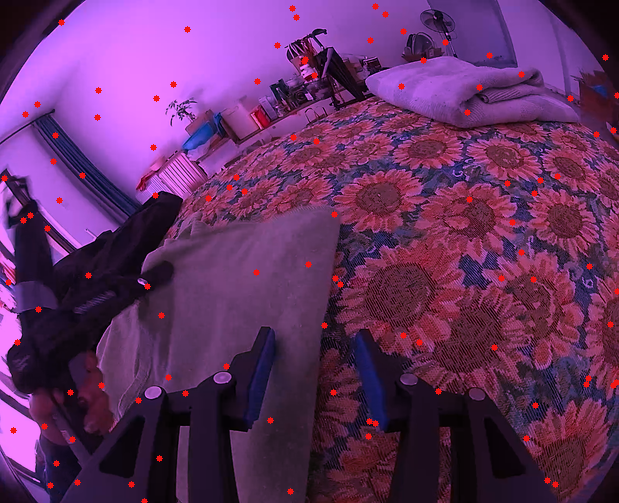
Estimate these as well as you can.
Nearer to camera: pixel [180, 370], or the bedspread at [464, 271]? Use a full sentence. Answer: Pixel [180, 370] and the bedspread at [464, 271] differ in depth, and the closer of them is the bedspread at [464, 271].
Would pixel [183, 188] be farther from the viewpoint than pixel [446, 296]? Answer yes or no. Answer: Yes
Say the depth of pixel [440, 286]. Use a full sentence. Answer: Looking through the camera, pixel [440, 286] is about 12.2 cm away.
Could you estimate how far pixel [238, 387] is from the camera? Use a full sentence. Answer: The z-distance from the camera to pixel [238, 387] is 7.5 cm.
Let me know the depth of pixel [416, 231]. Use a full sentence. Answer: Relative to the camera, pixel [416, 231] sits at a depth of 15.1 cm.
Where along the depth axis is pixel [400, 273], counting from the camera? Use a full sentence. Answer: The camera is separated from pixel [400, 273] by 14.0 cm.
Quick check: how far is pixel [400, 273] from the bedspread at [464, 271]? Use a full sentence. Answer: The real-world distance between pixel [400, 273] and the bedspread at [464, 271] is approximately 4.1 cm.
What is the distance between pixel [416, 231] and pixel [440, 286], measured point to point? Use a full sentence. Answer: A string stretched from pixel [416, 231] to pixel [440, 286] would measure 4.7 cm.
